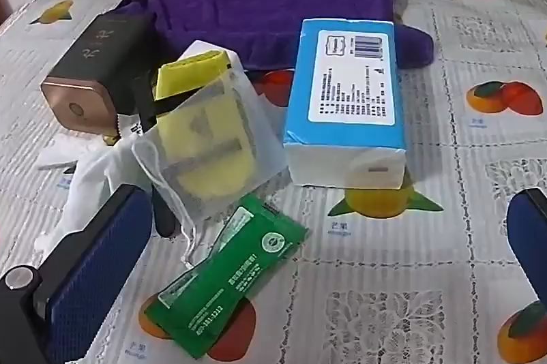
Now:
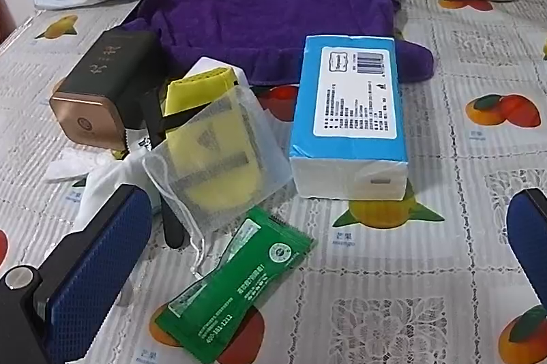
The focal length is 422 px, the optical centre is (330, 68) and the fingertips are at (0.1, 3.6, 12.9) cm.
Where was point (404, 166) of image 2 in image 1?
[402, 154]
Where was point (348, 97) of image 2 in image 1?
[345, 81]
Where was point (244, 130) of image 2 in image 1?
[238, 115]
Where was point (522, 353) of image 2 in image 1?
[522, 350]
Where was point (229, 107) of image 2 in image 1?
[222, 91]
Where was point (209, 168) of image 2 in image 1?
[201, 155]
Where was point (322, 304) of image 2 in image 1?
[316, 296]
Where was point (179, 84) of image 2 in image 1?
[171, 68]
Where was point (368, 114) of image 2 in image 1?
[365, 100]
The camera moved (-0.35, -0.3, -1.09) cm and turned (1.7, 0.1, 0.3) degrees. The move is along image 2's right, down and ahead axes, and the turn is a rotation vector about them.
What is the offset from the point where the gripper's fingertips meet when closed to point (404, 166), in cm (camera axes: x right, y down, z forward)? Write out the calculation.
Match in image 1: (402, 154)
Lens distortion: small
Corrected for the turn = (402, 154) rotated by (-1.7, -0.1, -0.3) degrees = (402, 167)
Disparity in x = 402 - 404 = -2 px, too small to triangulate
Depth ≈ 30.6 cm
Right of the camera ≈ 5.5 cm
Down from the camera ≈ 7.3 cm
From the fingertips = (right, down, depth) - fingertips = (5.5, 7.3, 30.6) - (0.1, 3.6, 12.9) = (5.4, 3.7, 17.7) cm
If I closed now, would that point be between the fingertips? no
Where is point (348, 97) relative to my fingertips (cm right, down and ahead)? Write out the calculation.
Match in image 1: (345, 81)
Lens distortion: small
Corrected for the turn = (345, 81) rotated by (-1.7, -0.1, -0.3) degrees = (344, 93)
Disparity in x = 344 - 348 = -4 px, too small to triangulate
Depth ≈ 35.2 cm
Right of the camera = (x - centre x) × depth / focal length = (348 - 330) × 35.2 / 422 = 1.5 cm
Down from the camera = (y - centre y) × depth / focal length = (97 - 68) × 35.2 / 422 = 2.4 cm
From the fingertips = (right, down, depth) - fingertips = (1.5, 2.4, 35.2) - (0.1, 3.6, 12.9) = (1.4, -1.2, 22.3) cm
If I closed now, would that point be between the fingertips? no
